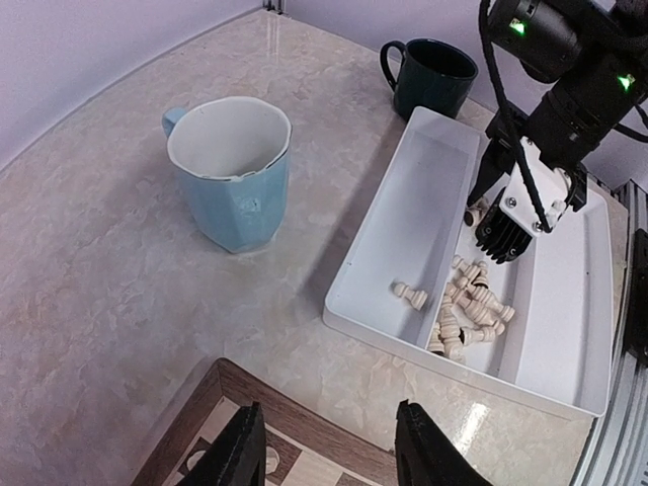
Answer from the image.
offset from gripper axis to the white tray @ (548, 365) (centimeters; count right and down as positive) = (20.4, 13.2)
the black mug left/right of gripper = right
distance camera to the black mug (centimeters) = 34.0
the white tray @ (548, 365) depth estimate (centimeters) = 27.1
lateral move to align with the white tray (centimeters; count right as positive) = 20.4
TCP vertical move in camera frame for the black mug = up
